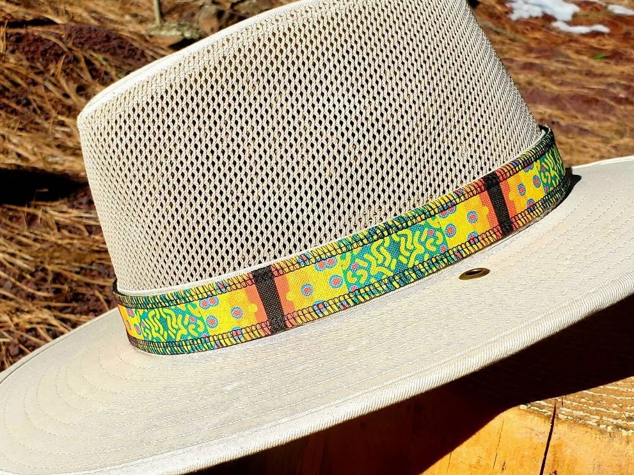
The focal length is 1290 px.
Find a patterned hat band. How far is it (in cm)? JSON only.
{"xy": [350, 263], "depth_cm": 51.4}
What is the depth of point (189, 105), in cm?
51.5
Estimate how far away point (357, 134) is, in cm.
52.1
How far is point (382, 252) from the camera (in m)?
0.514
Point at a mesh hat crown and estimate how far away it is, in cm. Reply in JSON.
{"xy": [297, 133], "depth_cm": 51.6}
